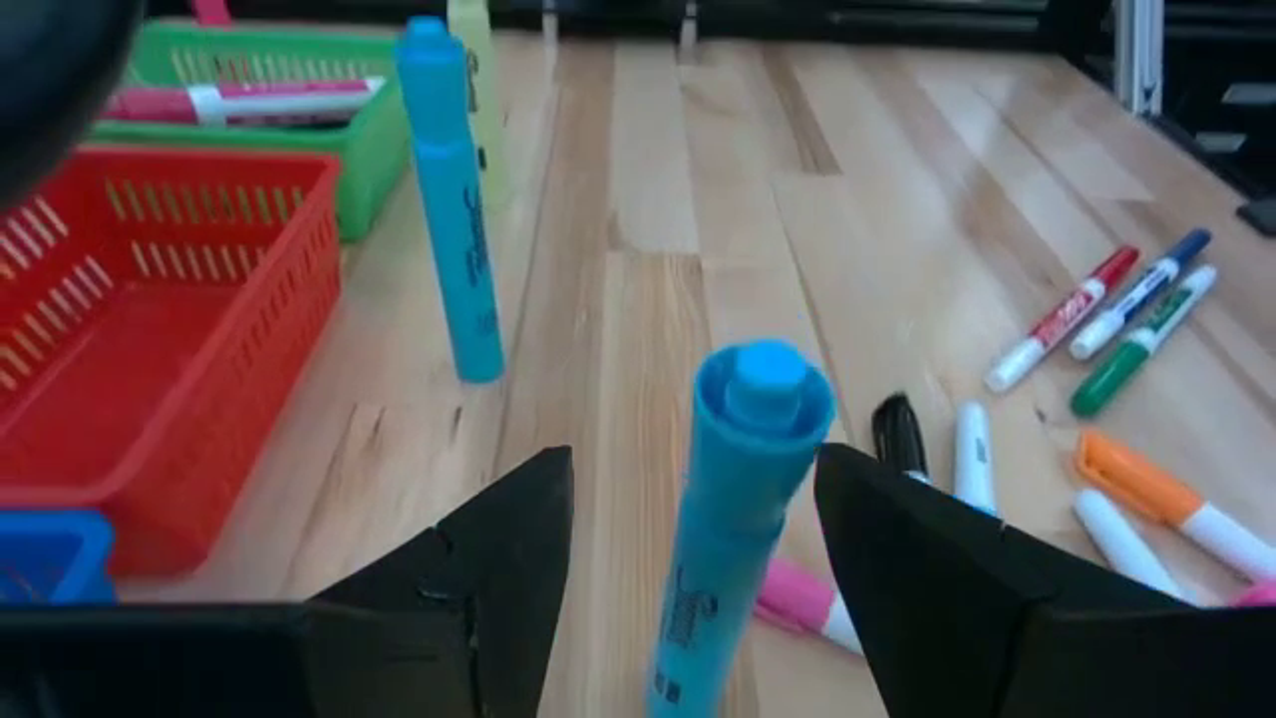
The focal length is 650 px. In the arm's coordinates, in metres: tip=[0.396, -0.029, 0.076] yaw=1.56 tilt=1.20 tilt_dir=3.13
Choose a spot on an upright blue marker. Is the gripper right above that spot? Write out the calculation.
Upright blue marker: pixel (728, 523)
Where the gripper would land: (701, 477)
Offset right in the picture: about 0.002 m
Offset up in the picture: about -0.016 m
Picture right, in the arm's axes = (cos(yaw), sin(yaw)) = (cos(1.56), sin(1.56)) = (0.011, 1.000)
Picture up, in the arm's axes = (-sin(yaw), cos(yaw)) = (-1.000, 0.011)
Move = offset right * picture right + offset up * picture up = 0.002 * (0.011, 1.000) + (-0.016) * (-1.000, 0.011) = (0.016, 0.002) m
New position = tip + move = (0.396, -0.029) + (0.016, 0.002) = (0.412, -0.027) m
Distance to move = sqrt(0.016^2 + 0.002^2) = 0.016 m
Lined up (within 0.02 m)? 0.016 < 0.02, so yes
